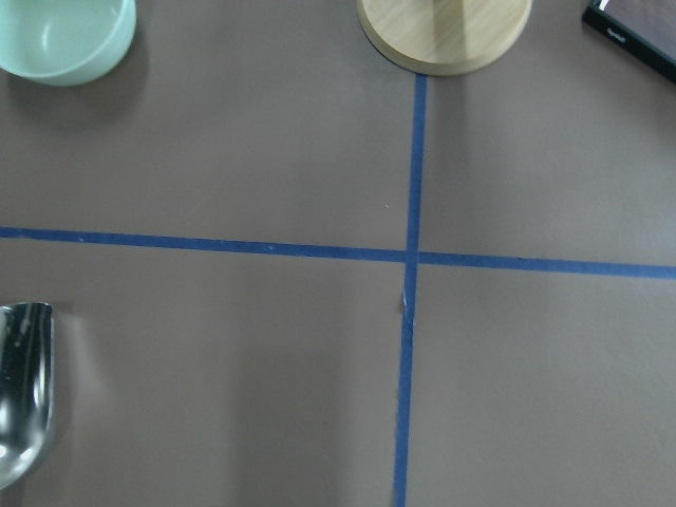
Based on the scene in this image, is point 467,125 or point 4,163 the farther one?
point 4,163

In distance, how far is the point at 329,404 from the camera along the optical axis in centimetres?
39.4

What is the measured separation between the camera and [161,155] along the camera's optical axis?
0.43 meters

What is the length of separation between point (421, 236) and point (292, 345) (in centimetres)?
14.0

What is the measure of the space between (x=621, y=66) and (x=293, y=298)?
13.22 inches

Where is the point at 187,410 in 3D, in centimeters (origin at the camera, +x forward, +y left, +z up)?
(40.4, 12.5, -13.1)

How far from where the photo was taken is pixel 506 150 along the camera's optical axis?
40.6 centimetres

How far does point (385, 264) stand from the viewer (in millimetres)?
404

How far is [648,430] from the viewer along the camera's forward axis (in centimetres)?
37.2

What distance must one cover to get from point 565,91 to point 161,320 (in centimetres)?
39.1

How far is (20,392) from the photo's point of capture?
40.1cm

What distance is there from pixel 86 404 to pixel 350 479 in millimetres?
230

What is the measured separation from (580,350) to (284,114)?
31.1cm

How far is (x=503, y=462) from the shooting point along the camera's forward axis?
0.38 m

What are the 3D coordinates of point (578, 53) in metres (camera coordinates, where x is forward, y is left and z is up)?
(0.411, -0.201, 0.167)

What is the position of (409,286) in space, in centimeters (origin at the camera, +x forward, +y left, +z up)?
(40.0, -5.7, -2.9)

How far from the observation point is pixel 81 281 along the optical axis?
425mm

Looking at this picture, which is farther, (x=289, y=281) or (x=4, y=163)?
(x=4, y=163)

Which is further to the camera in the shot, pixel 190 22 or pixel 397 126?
pixel 190 22

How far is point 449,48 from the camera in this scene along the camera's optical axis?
1.339ft

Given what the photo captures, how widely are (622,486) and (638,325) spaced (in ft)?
0.40
